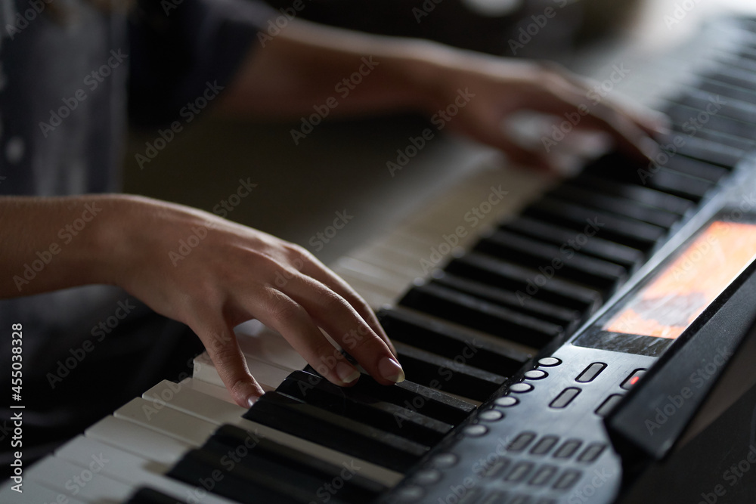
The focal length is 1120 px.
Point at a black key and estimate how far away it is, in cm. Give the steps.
Position in the image: (336, 432)
Edge pixels: (254, 405), (419, 458)
Apparent size = sqrt((419 - 254)^2 + (458 - 405)^2) = 173 px
Real size ≈ 8.0 cm
Distance = focal length * real size / apparent size = 1120 * 8.0 / 173 = 51.8 cm
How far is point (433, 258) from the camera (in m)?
0.71
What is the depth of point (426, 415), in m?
0.53
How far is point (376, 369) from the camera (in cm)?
54.1
